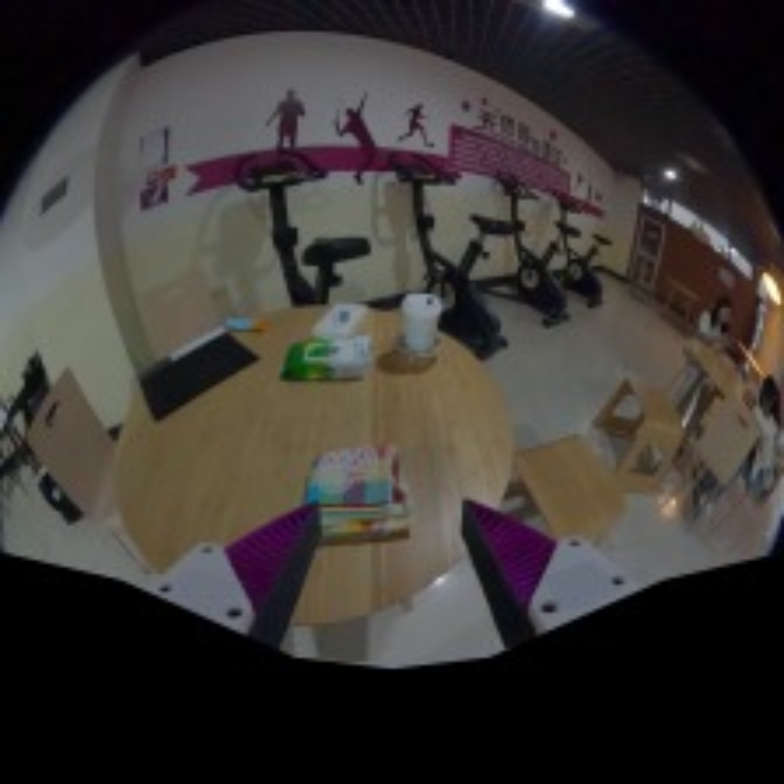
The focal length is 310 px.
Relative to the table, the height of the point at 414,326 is 102 millimetres.
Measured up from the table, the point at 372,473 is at 63 millimetres.
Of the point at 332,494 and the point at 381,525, the point at 332,494 is higher.
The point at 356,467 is 59 millimetres above the table.
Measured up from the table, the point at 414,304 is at 146 millimetres.
